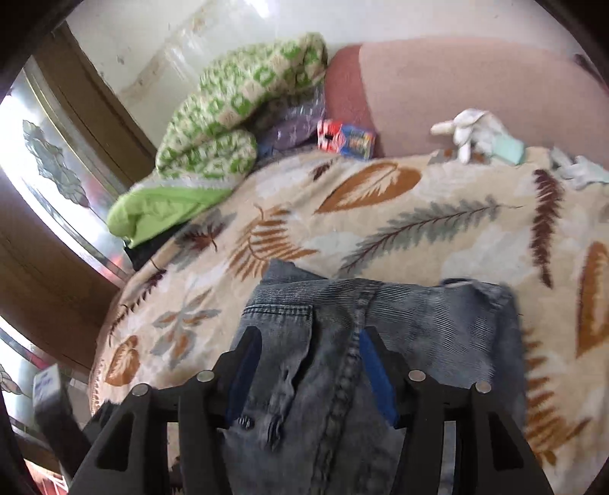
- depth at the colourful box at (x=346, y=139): 38.3 centimeters
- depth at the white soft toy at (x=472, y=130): 25.8 centimeters
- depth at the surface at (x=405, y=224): 26.4 centimeters
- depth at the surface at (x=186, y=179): 40.3 centimeters
